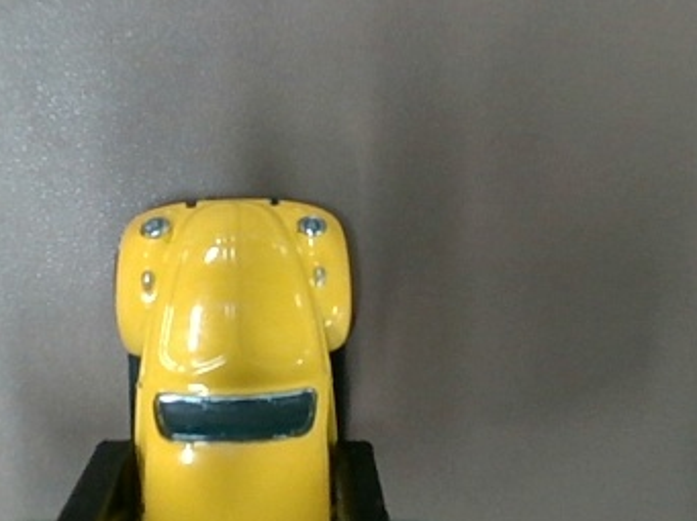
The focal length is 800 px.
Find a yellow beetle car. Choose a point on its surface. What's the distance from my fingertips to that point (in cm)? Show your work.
Where the fingertips would meet: at (232, 483), depth ~ 16.4 cm
Yellow beetle car: at (231, 287), depth ~ 14.8 cm
Ahead = object depth - fingertip depth = 14.8 - 16.4 = -1.6 cm
Right of the fingertips ~ 0.1 cm
Down from the fingertips ~ -4.3 cm
Total distance = sqrt(ahead**2 + right**2 + down**2) = sqrt((-1.6)**2 + 0.1**2 + (-4.3)**2) = 4.6 cm
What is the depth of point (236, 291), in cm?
14.8
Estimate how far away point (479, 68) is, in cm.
17.4
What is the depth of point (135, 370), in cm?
16.3
